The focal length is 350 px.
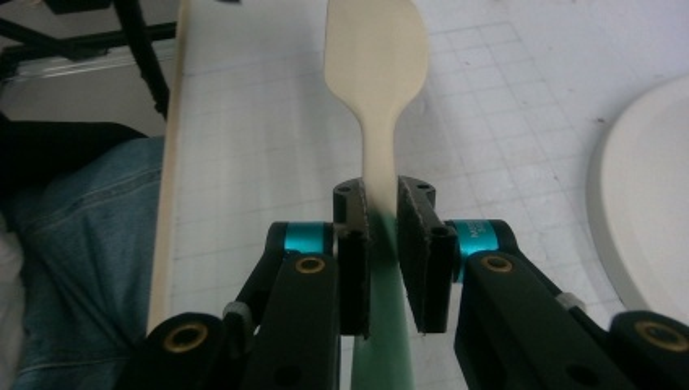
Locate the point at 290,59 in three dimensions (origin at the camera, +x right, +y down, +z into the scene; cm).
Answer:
(-4.0, -9.7, 25.5)

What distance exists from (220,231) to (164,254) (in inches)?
1.23

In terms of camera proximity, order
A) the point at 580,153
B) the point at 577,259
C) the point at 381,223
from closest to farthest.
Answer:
the point at 381,223, the point at 577,259, the point at 580,153

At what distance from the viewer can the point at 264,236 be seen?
0.625 feet

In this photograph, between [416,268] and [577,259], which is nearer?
[416,268]

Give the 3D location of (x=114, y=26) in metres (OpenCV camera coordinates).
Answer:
(-0.871, -0.632, 1.323)

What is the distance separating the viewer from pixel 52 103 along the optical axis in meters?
1.199

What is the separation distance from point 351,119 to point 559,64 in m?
0.145

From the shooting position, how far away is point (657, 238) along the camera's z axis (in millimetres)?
165

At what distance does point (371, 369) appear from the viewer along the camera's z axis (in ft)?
0.253

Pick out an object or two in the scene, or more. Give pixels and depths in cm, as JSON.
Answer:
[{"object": "spatula", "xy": [374, 73], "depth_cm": 12.1}]

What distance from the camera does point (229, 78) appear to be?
25.0 centimetres

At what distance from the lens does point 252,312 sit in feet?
0.211

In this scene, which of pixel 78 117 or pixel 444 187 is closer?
pixel 444 187

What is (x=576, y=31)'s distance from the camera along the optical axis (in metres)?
0.248

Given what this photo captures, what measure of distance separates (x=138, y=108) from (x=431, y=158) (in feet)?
4.034

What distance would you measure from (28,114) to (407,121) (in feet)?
4.856

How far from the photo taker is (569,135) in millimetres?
206
